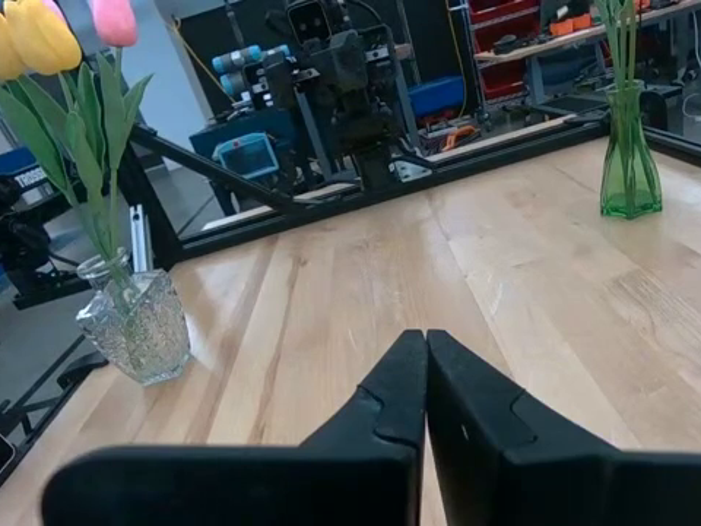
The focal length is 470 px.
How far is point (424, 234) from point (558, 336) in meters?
0.26

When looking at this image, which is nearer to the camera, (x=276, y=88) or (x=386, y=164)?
(x=276, y=88)

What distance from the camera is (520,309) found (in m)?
0.39

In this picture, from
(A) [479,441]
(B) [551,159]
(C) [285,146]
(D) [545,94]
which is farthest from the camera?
(D) [545,94]

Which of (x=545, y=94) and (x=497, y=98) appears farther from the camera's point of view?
(x=497, y=98)

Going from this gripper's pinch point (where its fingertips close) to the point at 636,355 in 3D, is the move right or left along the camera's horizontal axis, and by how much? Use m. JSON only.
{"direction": "right", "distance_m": 0.172}

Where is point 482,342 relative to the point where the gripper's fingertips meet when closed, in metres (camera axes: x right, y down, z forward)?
(0.086, 0.043, 0.256)

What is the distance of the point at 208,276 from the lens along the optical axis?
685 mm

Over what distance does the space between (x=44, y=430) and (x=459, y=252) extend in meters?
0.44

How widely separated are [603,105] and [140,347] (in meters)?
0.76

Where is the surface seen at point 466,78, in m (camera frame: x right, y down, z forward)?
(1.150, -1.823, 4.599)

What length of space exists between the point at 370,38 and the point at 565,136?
35.1cm

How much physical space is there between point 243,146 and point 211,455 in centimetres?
297.3

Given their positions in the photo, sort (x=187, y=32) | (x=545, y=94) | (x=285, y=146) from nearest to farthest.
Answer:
(x=285, y=146)
(x=545, y=94)
(x=187, y=32)

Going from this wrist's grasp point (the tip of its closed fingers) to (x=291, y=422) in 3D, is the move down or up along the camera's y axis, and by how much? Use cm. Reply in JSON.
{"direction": "down", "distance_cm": 10.0}

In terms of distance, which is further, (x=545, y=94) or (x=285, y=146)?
(x=545, y=94)

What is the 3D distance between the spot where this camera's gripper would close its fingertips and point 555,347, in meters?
0.26

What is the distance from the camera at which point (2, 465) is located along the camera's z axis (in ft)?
1.34

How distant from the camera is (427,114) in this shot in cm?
470.5

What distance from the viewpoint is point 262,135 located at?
2844 mm

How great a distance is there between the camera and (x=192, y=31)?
476.6 centimetres

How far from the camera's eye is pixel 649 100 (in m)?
0.67

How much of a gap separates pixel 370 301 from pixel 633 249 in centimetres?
25.0

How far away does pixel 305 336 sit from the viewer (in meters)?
0.46

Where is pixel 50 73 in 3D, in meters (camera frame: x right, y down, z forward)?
(-0.210, -0.133, 0.345)

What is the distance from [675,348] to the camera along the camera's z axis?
295mm

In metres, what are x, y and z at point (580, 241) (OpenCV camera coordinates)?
(0.226, -0.021, 0.449)
